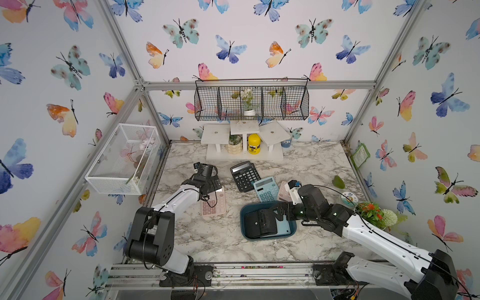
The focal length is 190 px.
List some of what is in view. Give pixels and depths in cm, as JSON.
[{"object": "cream bubble plant pot", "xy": [234, 146], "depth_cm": 109.3}, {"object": "white wooden riser shelf", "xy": [216, 137], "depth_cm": 104.2}, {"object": "yellow plastic jar", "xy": [254, 140], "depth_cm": 107.2}, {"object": "blue can", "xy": [286, 143], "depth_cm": 116.9}]
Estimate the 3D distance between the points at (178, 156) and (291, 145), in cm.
71.7
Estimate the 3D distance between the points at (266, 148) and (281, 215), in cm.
55.2
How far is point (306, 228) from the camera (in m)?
0.877
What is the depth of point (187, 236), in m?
0.859
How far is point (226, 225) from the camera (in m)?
0.888
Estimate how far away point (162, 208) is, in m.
0.490
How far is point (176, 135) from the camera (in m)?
1.232
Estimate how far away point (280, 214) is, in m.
0.680
